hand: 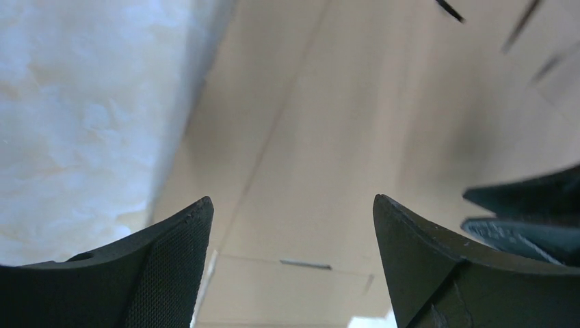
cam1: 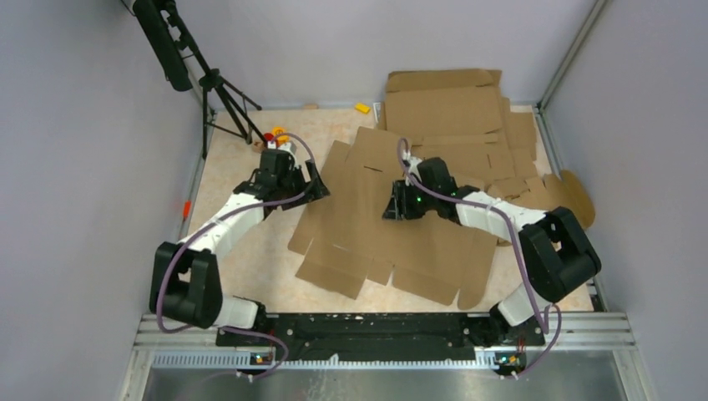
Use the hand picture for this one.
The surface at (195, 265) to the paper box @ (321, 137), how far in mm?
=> roughly 170 millimeters
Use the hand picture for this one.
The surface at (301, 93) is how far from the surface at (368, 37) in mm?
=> roughly 82 millimeters
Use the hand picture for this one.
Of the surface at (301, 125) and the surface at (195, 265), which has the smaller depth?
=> the surface at (195, 265)
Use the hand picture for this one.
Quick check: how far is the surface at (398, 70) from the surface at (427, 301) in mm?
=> roughly 244 millimeters
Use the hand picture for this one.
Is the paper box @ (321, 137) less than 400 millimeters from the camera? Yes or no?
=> yes
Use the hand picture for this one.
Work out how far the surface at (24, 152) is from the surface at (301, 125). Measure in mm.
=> roughly 185 millimeters
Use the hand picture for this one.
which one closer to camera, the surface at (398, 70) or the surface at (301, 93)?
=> the surface at (301, 93)
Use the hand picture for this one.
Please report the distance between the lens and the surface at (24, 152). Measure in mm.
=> roughly 172 millimeters
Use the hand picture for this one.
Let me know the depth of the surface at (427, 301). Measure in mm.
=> roughly 88 millimeters
